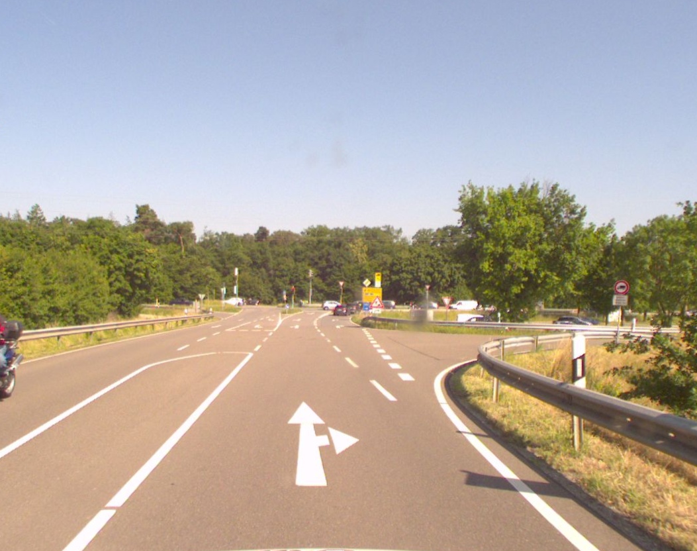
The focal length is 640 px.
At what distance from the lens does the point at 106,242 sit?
6650 centimetres

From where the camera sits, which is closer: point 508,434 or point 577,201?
point 508,434

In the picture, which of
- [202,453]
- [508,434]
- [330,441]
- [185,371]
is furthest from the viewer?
[185,371]

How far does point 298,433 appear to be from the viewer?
775cm

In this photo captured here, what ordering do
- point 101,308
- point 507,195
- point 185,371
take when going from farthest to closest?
point 101,308 → point 507,195 → point 185,371

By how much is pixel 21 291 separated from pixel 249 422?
3636cm

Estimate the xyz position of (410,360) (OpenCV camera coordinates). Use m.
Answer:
(1.78, 2.54, 19.33)

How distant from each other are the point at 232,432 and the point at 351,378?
652 cm

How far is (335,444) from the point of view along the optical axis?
7.17 meters

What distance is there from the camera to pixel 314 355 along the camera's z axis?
68.2 ft

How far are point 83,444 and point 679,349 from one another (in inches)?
372

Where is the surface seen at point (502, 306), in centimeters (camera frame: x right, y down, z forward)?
(995, 207, 4316)

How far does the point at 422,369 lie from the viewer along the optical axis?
16539 mm

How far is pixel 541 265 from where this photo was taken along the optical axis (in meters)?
41.3

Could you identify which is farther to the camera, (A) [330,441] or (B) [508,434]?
(B) [508,434]

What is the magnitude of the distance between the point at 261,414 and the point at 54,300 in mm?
40586

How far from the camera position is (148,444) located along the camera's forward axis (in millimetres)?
6986

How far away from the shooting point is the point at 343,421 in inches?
343

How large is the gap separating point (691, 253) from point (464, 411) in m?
5.10

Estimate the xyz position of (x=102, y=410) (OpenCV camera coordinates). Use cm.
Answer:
(-365, 199, 915)

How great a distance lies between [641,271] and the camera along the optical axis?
4915cm

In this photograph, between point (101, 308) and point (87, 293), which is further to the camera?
point (101, 308)

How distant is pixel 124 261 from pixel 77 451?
61152mm
